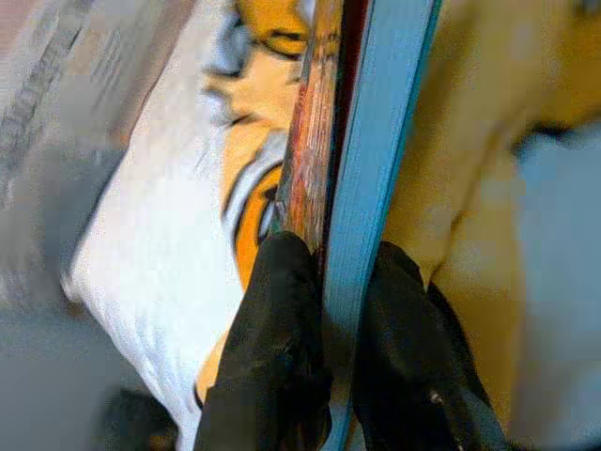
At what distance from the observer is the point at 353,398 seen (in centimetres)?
7.4

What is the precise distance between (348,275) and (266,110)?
0.26 meters

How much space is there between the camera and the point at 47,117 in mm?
1056

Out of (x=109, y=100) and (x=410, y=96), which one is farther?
(x=109, y=100)

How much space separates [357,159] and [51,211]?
1074mm

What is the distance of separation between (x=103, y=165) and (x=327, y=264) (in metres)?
1.06

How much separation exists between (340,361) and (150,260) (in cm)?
47.6

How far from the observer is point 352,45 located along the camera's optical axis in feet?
0.20

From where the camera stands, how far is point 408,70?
60 mm

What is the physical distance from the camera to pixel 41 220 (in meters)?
0.93

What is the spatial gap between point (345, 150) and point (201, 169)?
0.43 m

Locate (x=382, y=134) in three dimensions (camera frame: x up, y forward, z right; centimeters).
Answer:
(1.5, 6.3, 1.4)

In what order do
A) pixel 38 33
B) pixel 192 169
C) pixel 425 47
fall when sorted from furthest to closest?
pixel 38 33 > pixel 192 169 > pixel 425 47

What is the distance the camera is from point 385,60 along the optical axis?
0.198 ft

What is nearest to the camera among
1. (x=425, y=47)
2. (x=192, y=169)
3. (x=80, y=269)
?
(x=425, y=47)

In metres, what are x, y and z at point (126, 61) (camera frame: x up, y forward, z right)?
(0.485, 1.130, -0.515)

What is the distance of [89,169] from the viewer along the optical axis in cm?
97.1

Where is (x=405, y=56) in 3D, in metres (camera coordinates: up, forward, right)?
(0.027, 0.060, 0.017)

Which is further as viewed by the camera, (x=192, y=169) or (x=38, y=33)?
(x=38, y=33)

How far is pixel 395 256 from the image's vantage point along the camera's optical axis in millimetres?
75

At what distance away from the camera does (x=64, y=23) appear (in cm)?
106.9

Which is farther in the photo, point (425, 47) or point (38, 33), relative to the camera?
point (38, 33)

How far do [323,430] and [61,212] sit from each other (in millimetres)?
1067
